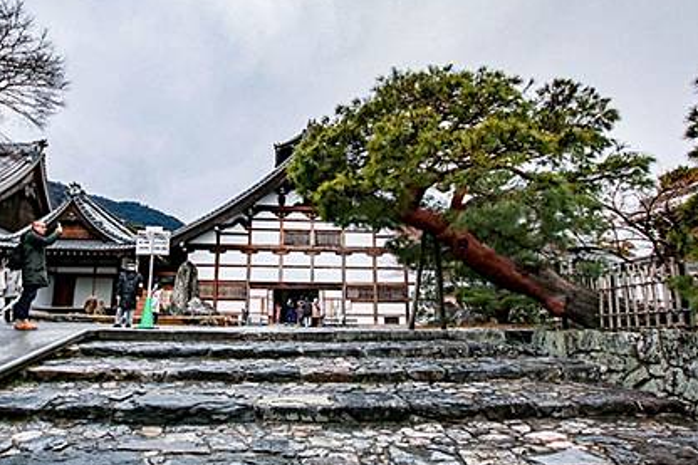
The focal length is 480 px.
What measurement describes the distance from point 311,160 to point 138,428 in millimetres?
5097

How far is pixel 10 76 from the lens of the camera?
5.97 metres

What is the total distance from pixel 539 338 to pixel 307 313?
36.8 ft

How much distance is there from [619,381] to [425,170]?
326cm

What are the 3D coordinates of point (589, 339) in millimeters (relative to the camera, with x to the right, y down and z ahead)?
(2490, 1111, 5365)

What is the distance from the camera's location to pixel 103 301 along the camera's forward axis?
17.1m

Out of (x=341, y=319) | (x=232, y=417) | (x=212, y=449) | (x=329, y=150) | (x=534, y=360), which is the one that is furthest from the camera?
(x=341, y=319)

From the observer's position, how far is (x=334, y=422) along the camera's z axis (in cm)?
353

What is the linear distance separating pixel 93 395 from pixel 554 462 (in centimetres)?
323

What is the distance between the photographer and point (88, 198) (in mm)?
18684

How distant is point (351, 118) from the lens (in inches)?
294

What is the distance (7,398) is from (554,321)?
302 inches

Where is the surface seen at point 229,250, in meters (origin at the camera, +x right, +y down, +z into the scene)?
(-4.24, 0.64, 16.50)

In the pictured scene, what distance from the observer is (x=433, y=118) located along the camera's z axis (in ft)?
21.7

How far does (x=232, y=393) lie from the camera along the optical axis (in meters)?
3.89

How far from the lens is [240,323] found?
49.9 feet

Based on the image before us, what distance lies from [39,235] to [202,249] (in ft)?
32.7

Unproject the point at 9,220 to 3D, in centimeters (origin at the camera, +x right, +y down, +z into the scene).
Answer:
(-1445, -48, 1897)

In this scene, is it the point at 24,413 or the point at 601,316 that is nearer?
the point at 24,413

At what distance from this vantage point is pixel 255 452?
2.88 metres

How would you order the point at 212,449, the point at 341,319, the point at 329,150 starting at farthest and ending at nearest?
the point at 341,319, the point at 329,150, the point at 212,449

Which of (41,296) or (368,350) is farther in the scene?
(41,296)

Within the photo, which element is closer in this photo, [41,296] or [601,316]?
[601,316]
